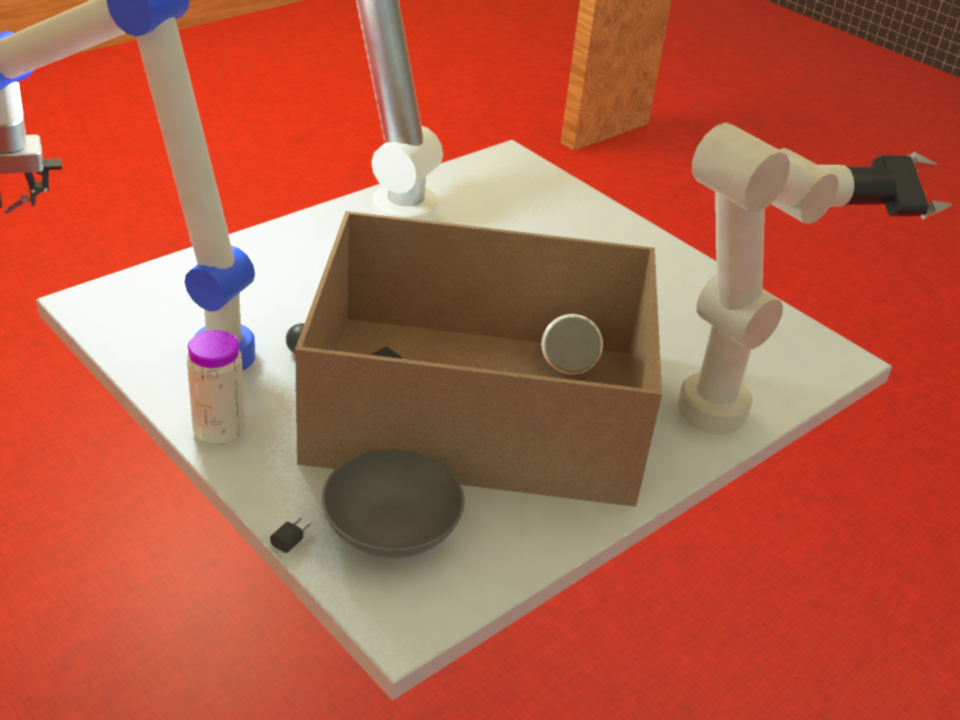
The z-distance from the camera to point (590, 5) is 3.42 meters.
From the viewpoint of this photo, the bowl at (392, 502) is 1.34 meters away.
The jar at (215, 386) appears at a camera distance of 1.34 meters.
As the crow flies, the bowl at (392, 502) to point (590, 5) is 2.43 meters.
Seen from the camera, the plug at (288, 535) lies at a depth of 1.27 meters.
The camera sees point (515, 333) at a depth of 1.60 meters.
